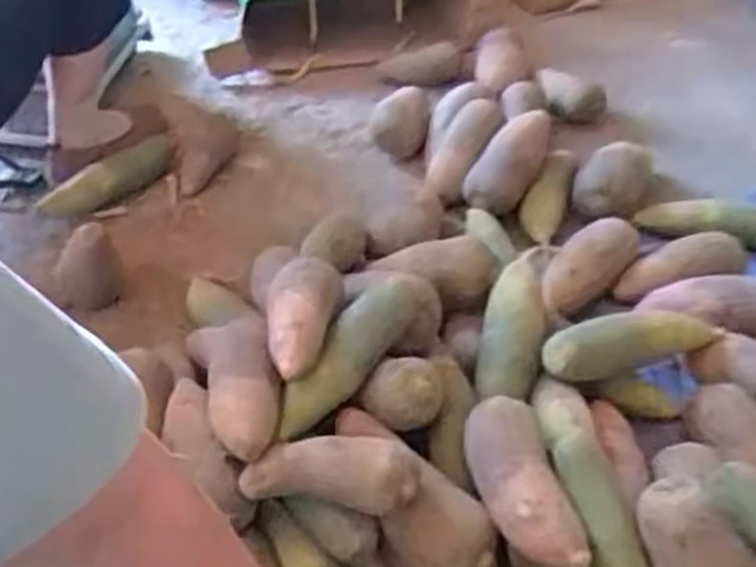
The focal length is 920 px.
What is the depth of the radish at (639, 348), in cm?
91.2
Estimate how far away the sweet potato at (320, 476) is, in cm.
76.0
